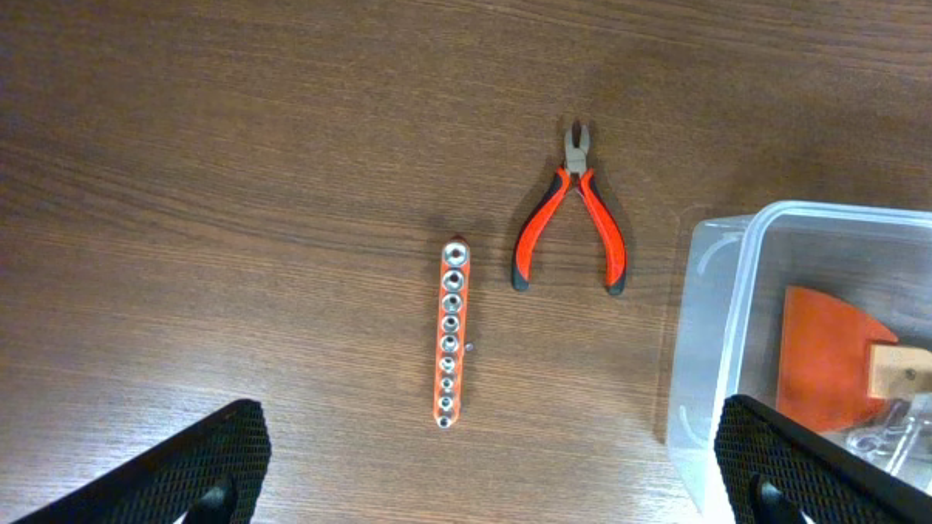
Operator: Determine whether the gripper is lined up with the orange socket strip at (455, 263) to a tolerance of 0.05 m.
Robot: no
Operator: Suppose you drive the end effector forward by 0.4 m. Would you still come up short of the wooden handle at (908, 370)?
Robot: no
Operator: what is distance of the container at (898, 260) to the camera
[metres]
Robot: The container at (898, 260) lies at roughly 0.333 m from the camera.
Operator: Looking at the image, is the wooden handle at (908, 370) situated on the gripper's left or right?
Robot: The lateral correction needed for the wooden handle at (908, 370) is to the right.
Operator: lateral delta fingertips to the container at (898, 260)
[metres]
Robot: The TCP must translate sideways to align with the container at (898, 260), by 0.270 m to the right.
